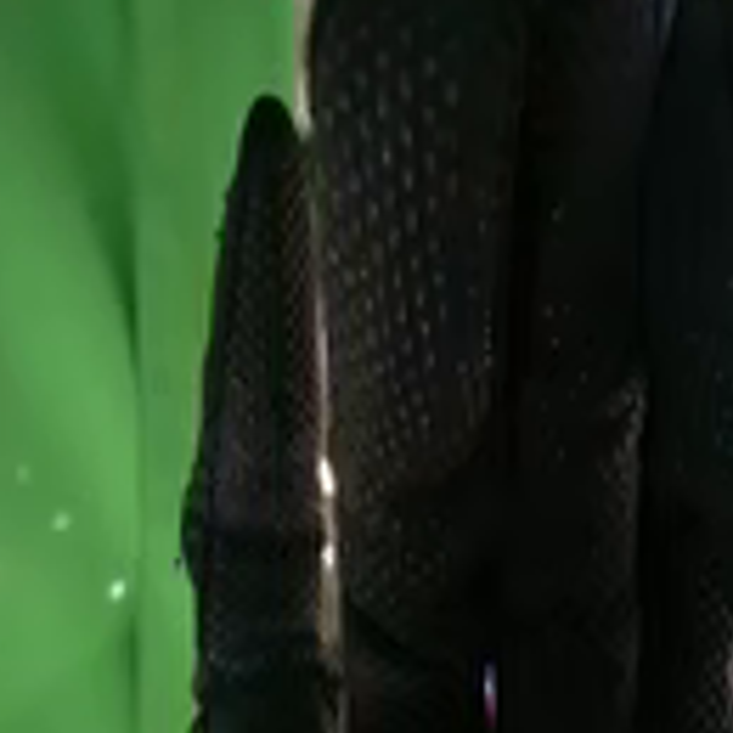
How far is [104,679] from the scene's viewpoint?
4.291ft

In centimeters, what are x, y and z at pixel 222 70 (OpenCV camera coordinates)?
(-26.9, -31.7, 130.8)

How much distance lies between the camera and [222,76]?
1.31m

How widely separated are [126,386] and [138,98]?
295 mm

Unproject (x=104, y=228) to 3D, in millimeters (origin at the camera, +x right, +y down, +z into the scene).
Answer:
(-457, -134, 1218)

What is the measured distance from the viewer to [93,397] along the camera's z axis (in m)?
1.24

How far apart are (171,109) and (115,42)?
4.24 inches

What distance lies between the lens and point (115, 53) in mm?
1197

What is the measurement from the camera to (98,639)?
1291 mm

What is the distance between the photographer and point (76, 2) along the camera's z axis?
1.16 metres

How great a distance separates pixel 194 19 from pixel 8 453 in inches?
21.29

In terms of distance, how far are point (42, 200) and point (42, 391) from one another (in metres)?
0.18

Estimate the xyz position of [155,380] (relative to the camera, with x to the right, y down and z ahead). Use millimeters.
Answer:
(-400, 19, 1299)

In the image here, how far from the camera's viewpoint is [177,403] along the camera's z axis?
4.359 ft

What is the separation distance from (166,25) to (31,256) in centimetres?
32.3

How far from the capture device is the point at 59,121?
3.833 feet

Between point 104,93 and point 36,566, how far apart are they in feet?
1.60

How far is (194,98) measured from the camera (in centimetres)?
128.0
